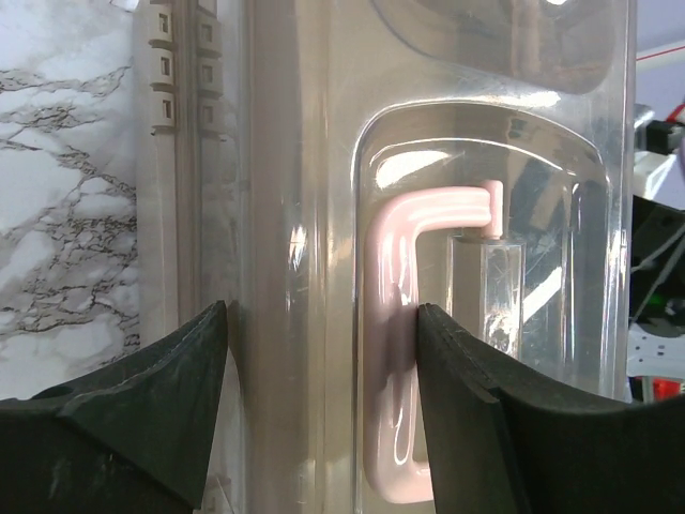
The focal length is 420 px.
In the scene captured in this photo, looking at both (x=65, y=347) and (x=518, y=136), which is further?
(x=65, y=347)

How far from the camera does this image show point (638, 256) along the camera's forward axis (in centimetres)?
29.9

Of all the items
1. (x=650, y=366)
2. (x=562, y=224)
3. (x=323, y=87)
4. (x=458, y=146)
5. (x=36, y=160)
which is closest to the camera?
(x=323, y=87)

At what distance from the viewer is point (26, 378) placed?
0.839 ft

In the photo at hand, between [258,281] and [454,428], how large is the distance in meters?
0.07

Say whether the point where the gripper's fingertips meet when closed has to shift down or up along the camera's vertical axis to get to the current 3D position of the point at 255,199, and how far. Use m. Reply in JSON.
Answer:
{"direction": "up", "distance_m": 0.039}

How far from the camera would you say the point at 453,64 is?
0.16 metres

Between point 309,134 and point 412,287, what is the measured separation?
64mm

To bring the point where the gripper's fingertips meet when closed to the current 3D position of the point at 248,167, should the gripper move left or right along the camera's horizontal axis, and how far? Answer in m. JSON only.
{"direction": "left", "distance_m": 0.025}

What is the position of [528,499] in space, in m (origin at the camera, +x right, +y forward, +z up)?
(0.028, 0.064, -0.037)

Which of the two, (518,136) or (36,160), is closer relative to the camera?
(518,136)

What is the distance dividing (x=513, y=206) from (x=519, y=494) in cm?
14.8

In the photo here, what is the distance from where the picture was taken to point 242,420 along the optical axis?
140 millimetres

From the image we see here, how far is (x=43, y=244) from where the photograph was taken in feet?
0.85

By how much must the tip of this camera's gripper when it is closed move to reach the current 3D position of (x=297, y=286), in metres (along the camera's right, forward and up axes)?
(-0.009, -0.016, 0.011)

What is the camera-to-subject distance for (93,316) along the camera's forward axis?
0.919 ft

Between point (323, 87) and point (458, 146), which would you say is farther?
point (458, 146)

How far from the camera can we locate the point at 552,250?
20.7 centimetres

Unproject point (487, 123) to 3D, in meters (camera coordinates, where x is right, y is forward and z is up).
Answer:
(0.060, 0.175, 0.058)

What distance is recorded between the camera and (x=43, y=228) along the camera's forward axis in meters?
0.26

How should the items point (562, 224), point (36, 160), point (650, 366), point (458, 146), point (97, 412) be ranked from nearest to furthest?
point (97, 412) < point (458, 146) < point (562, 224) < point (36, 160) < point (650, 366)

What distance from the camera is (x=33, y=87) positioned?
25.2 centimetres

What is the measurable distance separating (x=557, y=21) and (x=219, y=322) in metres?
0.19

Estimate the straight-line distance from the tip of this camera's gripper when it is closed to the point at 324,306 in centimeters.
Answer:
1.3

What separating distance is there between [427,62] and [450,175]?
42 mm

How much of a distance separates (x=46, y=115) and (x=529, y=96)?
0.28 metres

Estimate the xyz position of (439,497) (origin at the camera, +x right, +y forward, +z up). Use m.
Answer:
(0.025, 0.110, -0.062)
